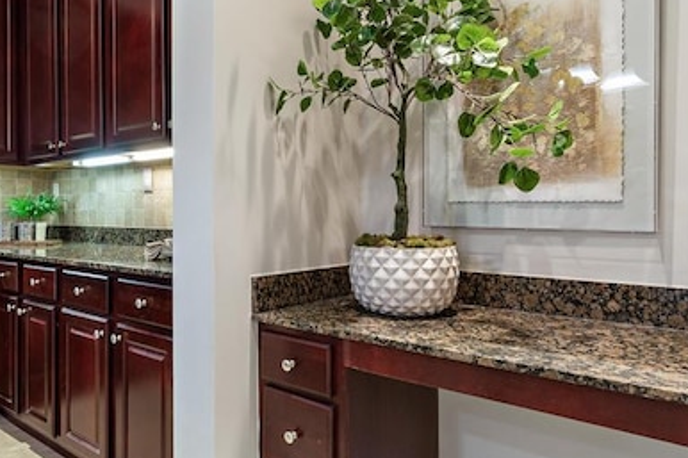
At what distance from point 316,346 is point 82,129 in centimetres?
175

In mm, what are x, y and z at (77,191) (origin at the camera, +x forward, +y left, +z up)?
(3201, 1624, 227)

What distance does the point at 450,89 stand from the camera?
1441 mm

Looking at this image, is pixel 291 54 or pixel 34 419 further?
pixel 34 419

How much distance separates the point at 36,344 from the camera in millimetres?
2329

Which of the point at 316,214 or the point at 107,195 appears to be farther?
the point at 107,195

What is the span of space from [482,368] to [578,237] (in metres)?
0.58

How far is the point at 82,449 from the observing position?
210cm

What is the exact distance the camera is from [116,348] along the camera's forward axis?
1936 millimetres

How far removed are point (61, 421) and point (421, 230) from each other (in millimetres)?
1679

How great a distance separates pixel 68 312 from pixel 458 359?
166 cm

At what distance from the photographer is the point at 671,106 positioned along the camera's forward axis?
1453 millimetres

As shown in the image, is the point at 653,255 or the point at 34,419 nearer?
the point at 653,255

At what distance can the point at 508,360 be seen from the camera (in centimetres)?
116

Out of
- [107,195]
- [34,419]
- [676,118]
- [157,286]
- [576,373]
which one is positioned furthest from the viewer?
[107,195]

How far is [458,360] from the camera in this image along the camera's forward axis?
121cm

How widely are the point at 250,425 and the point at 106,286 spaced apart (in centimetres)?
80

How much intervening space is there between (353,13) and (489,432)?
1.27m

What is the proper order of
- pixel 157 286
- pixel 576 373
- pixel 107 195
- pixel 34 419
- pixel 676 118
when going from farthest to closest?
pixel 107 195 > pixel 34 419 > pixel 157 286 > pixel 676 118 > pixel 576 373

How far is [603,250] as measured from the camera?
5.10ft

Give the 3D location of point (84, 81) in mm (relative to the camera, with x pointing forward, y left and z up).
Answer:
(2483, 1226, 699)

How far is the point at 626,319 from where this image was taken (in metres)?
1.50

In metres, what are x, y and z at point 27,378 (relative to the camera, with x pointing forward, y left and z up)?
(2.39, 1.45, -0.69)
